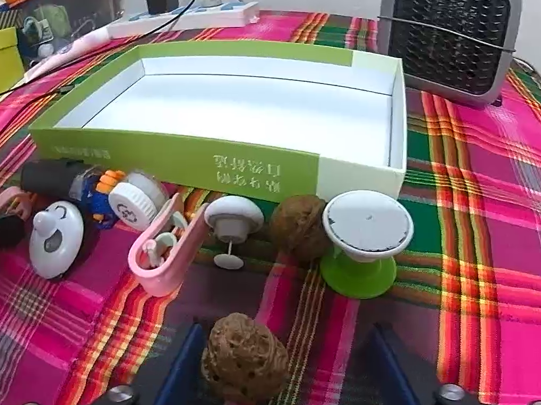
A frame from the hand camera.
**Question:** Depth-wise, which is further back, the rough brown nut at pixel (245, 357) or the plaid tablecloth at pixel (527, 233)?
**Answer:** plaid tablecloth

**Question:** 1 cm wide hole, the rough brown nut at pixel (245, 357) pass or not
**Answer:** No.

